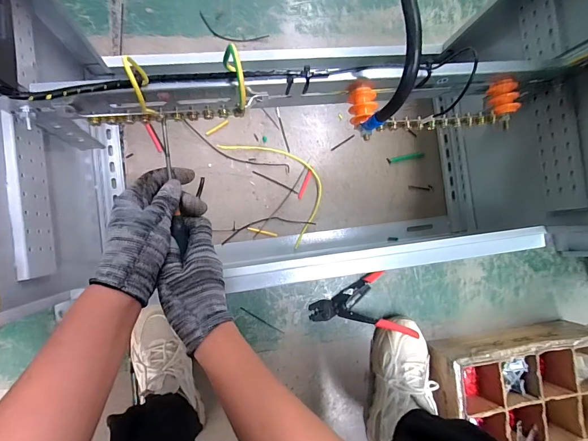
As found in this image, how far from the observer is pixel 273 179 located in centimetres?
65.3

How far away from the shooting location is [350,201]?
682mm

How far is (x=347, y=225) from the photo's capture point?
677 mm

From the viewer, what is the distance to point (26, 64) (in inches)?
15.39

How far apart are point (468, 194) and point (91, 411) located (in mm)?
695

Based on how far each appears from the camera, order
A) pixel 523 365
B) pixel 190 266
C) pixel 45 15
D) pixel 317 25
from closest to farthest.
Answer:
pixel 190 266 < pixel 45 15 < pixel 523 365 < pixel 317 25

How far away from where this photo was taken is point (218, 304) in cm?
33.4

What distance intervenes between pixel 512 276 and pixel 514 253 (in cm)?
5.0

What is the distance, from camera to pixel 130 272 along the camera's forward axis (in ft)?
0.971

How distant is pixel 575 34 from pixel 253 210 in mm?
535

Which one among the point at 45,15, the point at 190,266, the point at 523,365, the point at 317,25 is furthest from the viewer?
the point at 317,25

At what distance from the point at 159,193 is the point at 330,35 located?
528 mm

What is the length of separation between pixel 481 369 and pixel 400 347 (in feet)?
0.537

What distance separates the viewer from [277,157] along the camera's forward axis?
65.4cm

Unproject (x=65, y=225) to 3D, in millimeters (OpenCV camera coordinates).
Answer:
(-312, 7, 462)

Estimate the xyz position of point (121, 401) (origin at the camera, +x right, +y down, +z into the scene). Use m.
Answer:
(-0.287, 0.301, 0.564)

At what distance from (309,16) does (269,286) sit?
543mm

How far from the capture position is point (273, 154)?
654 millimetres

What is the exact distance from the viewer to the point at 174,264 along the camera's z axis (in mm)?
336

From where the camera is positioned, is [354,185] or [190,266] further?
[354,185]

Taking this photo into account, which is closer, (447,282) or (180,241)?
(180,241)

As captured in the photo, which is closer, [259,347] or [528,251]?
[259,347]

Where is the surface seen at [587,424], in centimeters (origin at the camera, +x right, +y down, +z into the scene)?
(56.4, 39.1, 65.6)
